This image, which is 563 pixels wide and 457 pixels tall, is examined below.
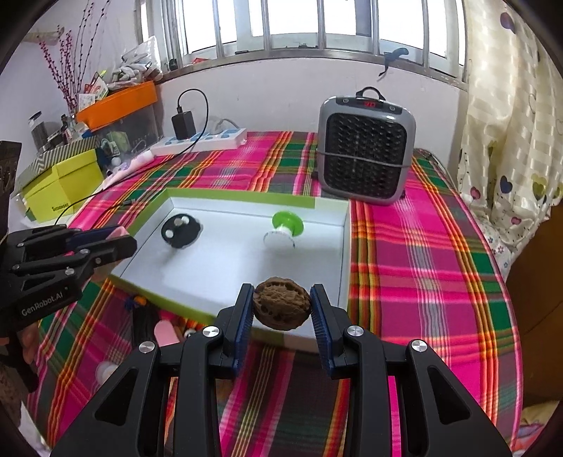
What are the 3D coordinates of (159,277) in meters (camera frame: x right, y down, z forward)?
(-0.127, 0.044, 0.201)

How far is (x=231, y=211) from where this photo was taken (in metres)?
0.264

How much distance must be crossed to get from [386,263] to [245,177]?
24.0 centimetres

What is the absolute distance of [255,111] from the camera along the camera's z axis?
0.528 metres

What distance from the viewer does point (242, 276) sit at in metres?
0.200

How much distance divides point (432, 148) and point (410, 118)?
0.428 m

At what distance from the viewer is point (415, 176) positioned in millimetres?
325

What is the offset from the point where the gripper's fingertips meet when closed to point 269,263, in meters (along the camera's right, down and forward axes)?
(-0.011, -0.010, 0.080)

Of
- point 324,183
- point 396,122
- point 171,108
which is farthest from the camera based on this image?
point 171,108

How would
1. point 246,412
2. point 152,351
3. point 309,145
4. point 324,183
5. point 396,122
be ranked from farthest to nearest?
point 309,145 > point 324,183 > point 396,122 > point 246,412 > point 152,351

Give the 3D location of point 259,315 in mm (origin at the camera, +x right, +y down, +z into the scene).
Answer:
(-11, 41, 107)

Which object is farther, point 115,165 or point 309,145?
point 115,165

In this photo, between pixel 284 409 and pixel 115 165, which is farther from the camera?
pixel 115 165

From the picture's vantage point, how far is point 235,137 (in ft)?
1.371

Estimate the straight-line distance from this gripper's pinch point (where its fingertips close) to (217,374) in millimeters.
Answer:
69

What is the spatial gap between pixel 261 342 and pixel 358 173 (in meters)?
0.208

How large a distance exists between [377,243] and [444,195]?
200mm

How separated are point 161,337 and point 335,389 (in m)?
0.135

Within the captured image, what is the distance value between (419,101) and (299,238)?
0.518 m

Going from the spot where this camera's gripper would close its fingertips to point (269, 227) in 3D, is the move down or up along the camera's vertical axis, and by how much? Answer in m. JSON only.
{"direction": "up", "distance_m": 0.045}

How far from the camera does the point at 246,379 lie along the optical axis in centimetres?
13.4

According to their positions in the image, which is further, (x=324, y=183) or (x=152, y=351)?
(x=324, y=183)

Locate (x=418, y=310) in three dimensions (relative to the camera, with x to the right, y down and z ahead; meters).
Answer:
(0.125, 0.067, 0.159)

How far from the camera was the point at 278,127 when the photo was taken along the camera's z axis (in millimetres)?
548

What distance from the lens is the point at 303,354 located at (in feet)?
0.476

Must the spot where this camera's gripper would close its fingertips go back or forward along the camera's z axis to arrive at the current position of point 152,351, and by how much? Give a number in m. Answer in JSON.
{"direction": "back", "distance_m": 0.067}

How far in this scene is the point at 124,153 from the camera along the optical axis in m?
0.482
